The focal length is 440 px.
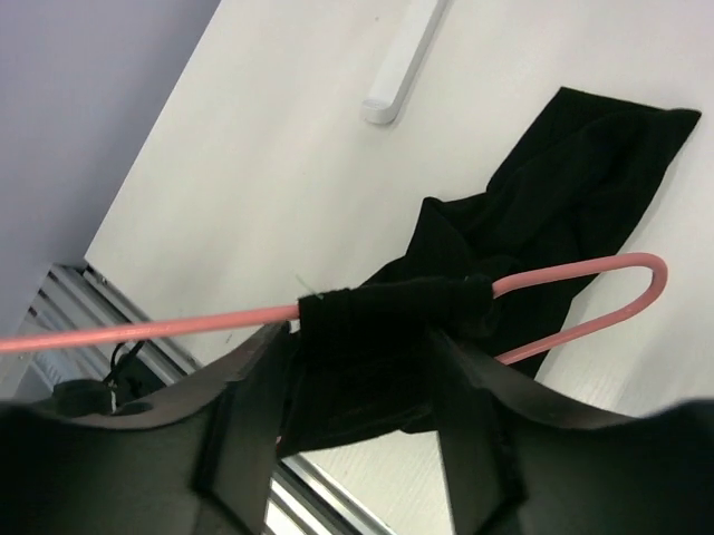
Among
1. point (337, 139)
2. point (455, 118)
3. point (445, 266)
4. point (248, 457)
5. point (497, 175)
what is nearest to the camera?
point (248, 457)

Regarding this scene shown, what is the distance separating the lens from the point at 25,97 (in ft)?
1.665

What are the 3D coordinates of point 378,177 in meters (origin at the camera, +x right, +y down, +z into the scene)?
(0.017, -0.095, 0.440)

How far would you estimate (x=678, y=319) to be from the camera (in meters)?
0.318

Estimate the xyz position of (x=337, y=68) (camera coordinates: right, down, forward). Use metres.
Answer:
(-0.027, -0.229, 0.487)

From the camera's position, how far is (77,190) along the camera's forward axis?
0.604m

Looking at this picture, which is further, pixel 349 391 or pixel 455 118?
pixel 455 118

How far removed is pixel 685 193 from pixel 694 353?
122 mm

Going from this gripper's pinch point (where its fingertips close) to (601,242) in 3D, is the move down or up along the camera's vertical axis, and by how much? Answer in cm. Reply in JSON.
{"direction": "up", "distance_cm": 4.2}

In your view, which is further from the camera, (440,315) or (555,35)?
(555,35)

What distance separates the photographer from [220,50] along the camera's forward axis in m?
0.571

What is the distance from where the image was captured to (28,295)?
620mm

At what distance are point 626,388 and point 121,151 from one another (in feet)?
2.209

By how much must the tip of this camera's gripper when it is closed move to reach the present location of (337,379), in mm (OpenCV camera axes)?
(-7, 19, 7)

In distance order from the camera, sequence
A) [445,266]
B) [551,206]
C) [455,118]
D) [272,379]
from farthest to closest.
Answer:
[455,118] > [445,266] > [551,206] > [272,379]

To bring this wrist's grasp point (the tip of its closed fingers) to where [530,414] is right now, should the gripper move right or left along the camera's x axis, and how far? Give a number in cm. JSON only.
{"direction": "right", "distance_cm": 2.9}

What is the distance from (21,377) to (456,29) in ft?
2.344

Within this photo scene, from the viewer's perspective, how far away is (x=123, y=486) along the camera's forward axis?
5.3cm

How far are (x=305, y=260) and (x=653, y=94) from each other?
0.342m

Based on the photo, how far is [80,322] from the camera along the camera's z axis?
0.579 metres

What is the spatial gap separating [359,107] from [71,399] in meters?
0.387

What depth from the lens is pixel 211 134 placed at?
1.797 feet

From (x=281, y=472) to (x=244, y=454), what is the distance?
370 mm

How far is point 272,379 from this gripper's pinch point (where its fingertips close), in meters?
0.036

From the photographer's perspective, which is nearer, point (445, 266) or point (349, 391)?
point (349, 391)

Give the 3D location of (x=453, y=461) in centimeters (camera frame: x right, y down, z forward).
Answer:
(2.3, 4.8, 11.0)

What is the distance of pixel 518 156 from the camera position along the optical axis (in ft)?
1.262
